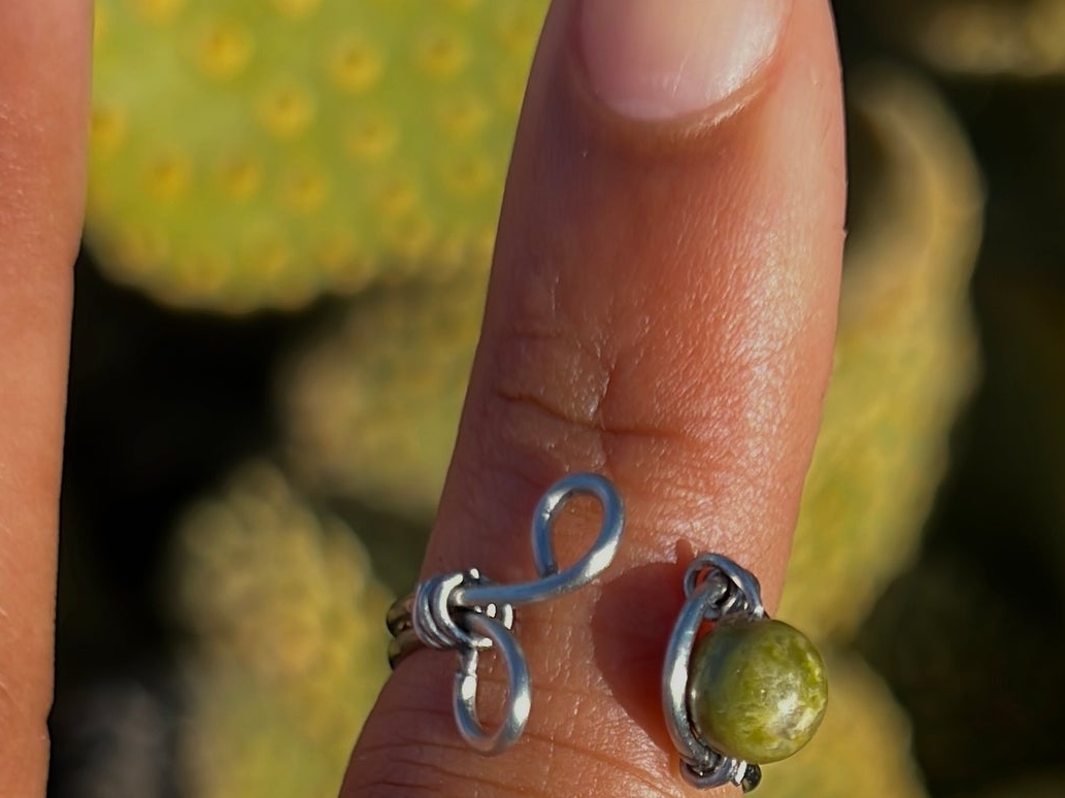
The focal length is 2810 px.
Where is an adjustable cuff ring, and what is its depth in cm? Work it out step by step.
Pixel: (496, 611)
Edges: (455, 724), (607, 481)
Size in pixels = sqrt((607 - 455)**2 + (724 - 481)**2) = 287 px
Physical size ~ 1.4 cm
Distance from the camera = focal length * physical size / size in pixels = 2810 * 1.4 / 287 = 13.7 cm
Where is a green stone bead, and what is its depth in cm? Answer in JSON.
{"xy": [757, 689], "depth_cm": 12.9}
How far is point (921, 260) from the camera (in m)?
0.169
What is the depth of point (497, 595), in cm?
13.4
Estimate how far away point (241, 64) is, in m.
0.160
